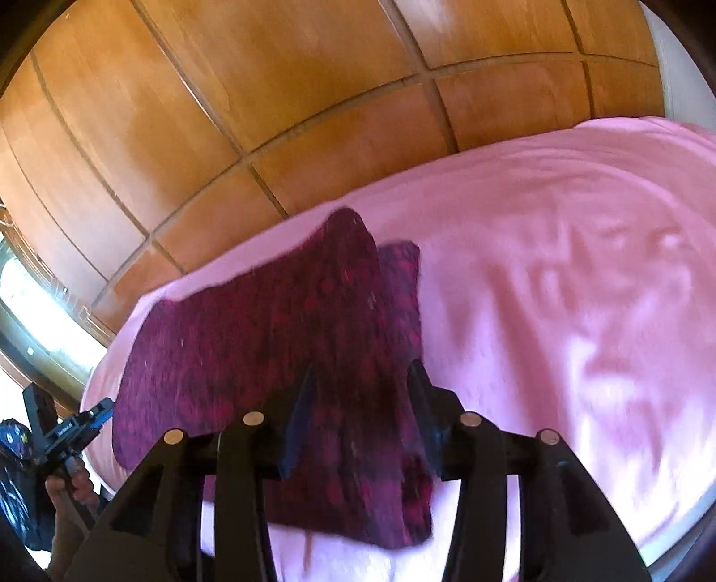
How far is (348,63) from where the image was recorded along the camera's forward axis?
358 millimetres

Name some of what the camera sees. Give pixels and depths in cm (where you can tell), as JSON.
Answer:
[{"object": "pink sheet", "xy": [558, 290], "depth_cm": 19.6}, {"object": "bright window", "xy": [31, 309]}]

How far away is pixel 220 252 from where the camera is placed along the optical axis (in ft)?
2.129

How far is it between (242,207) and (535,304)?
587mm

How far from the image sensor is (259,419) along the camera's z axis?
0.263ft

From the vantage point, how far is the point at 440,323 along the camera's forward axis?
0.766 ft

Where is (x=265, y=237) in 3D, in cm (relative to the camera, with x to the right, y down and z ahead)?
(-19.6, -13.2, 57.6)

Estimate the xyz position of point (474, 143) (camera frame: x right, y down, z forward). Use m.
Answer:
(0.234, -0.301, 0.447)

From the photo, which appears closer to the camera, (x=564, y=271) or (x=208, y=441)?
(x=208, y=441)

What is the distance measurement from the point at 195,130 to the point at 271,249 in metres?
0.315

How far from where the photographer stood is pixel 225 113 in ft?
1.349

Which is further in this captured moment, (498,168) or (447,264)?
(498,168)

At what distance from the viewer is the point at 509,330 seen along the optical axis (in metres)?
0.197

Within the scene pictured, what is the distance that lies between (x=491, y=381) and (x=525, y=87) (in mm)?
544

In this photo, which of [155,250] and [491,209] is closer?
[491,209]

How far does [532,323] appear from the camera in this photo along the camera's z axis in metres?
0.191

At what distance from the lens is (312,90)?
394 mm

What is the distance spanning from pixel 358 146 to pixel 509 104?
321 millimetres
